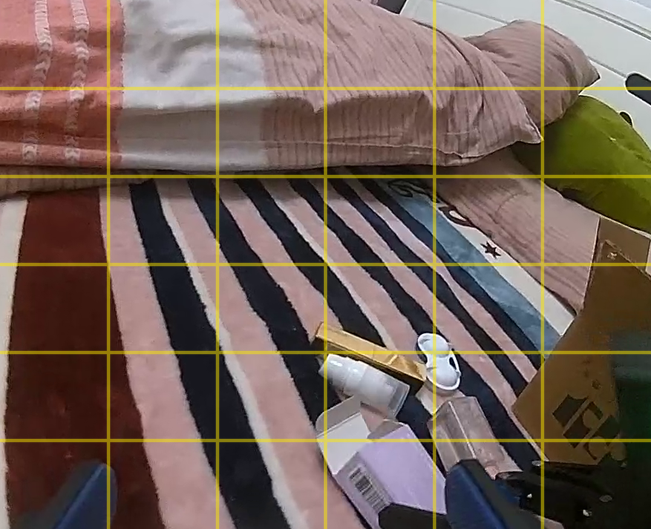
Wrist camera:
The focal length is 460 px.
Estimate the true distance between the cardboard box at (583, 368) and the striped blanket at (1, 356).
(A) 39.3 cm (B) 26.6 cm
A

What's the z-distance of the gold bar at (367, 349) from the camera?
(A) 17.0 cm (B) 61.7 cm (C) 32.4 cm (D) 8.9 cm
C

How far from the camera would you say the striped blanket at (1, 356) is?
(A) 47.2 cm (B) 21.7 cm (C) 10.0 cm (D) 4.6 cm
B

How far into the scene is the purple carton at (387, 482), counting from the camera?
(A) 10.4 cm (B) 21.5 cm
B

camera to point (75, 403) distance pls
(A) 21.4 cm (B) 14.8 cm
A

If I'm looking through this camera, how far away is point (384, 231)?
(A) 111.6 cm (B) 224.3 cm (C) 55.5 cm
C

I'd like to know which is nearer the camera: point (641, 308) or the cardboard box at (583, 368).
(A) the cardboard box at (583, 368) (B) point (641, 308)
B

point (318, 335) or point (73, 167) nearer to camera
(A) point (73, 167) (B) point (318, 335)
B

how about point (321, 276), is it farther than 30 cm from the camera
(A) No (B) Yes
B

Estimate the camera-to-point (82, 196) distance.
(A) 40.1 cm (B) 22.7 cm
A

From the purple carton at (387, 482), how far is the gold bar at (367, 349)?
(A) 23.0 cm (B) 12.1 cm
B

